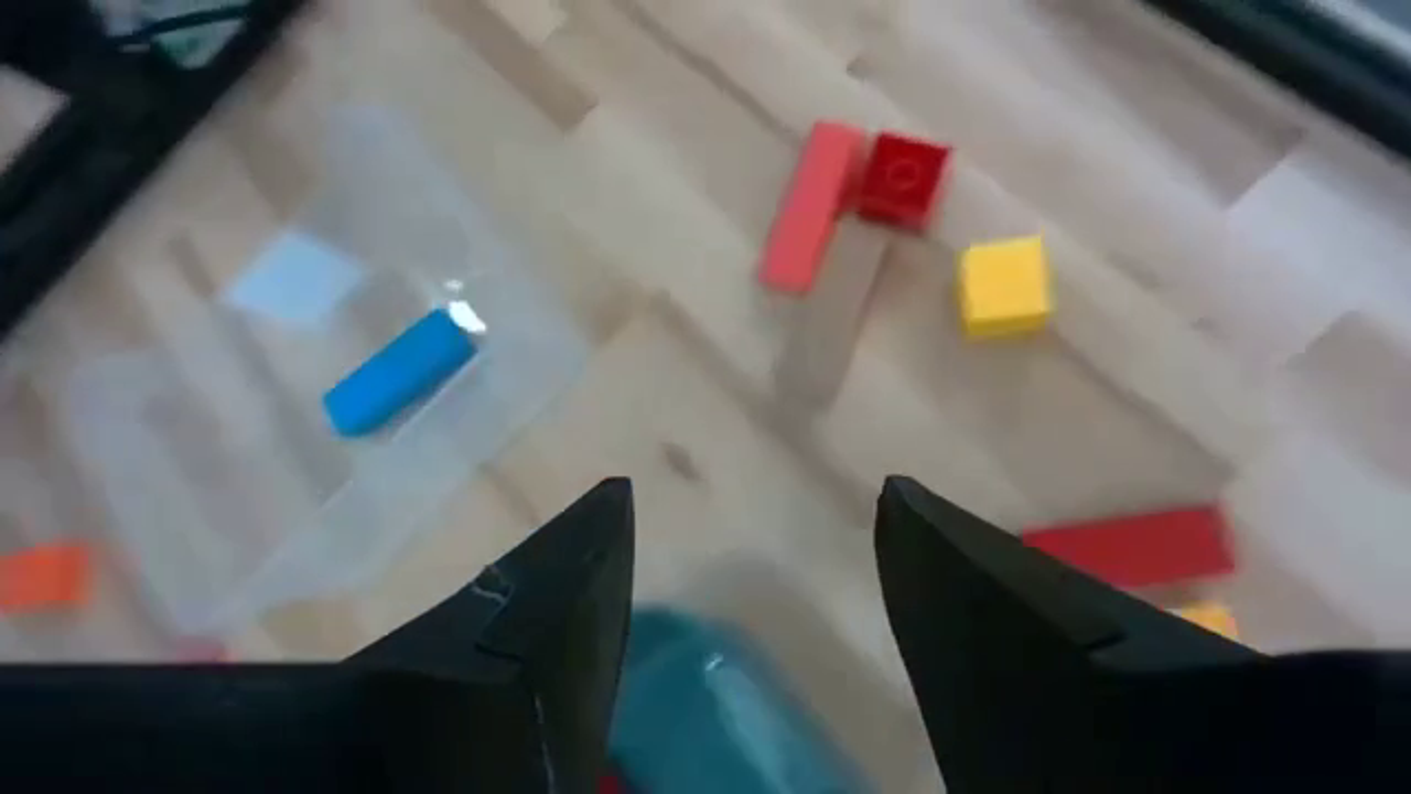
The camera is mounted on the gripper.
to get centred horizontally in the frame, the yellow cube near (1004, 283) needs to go left.
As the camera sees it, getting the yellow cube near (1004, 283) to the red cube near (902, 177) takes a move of 0.030 m to the left, 0.048 m up and 0.030 m forward.
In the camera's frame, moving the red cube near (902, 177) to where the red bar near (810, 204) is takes 0.037 m to the left, 0.008 m down and 0.012 m forward.
